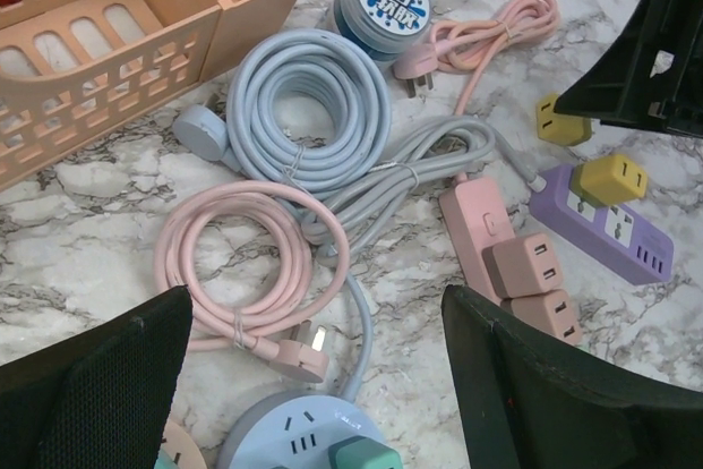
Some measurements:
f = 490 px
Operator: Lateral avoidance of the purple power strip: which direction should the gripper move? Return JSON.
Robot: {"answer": "left"}
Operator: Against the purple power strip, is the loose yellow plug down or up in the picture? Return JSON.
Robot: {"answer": "up"}
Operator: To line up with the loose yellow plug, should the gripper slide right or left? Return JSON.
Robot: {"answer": "right"}
